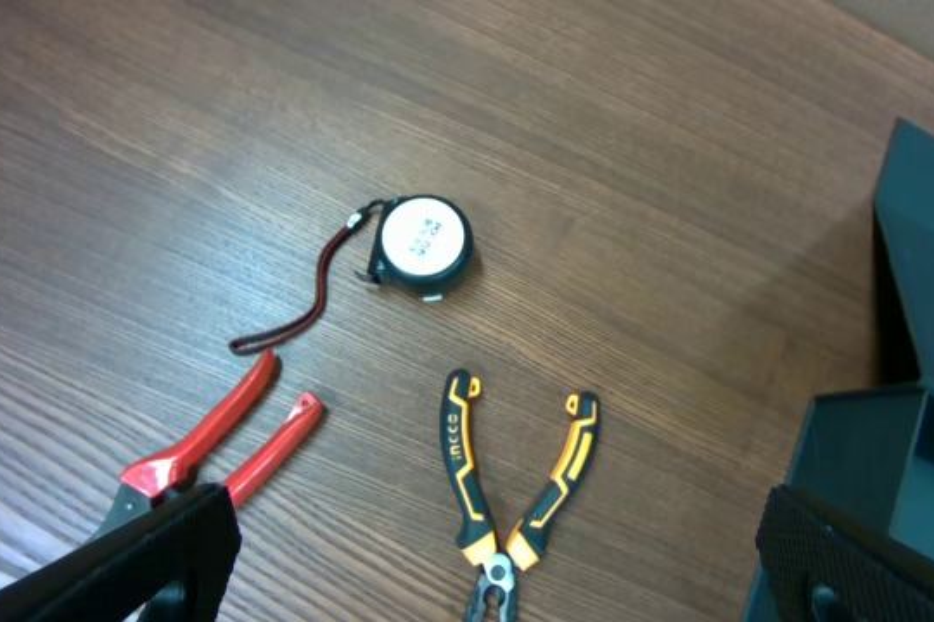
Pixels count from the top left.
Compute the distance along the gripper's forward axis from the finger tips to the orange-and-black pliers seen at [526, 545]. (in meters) Counting only the direction the gripper points, the orange-and-black pliers seen at [526, 545] is ahead of the jaw tips by 0.141 meters.
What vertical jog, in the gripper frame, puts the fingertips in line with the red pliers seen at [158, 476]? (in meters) For the arm to point straight at the red pliers seen at [158, 476], its up/down shift in gripper coordinates is 0.123 meters down.
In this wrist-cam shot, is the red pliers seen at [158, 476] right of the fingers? no
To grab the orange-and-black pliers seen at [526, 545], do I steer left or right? Measured against the claw, the orange-and-black pliers seen at [526, 545] lies right.
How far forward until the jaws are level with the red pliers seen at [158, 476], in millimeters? The forward distance from the fingertips along the gripper's pointing direction to the red pliers seen at [158, 476] is 143 millimeters.
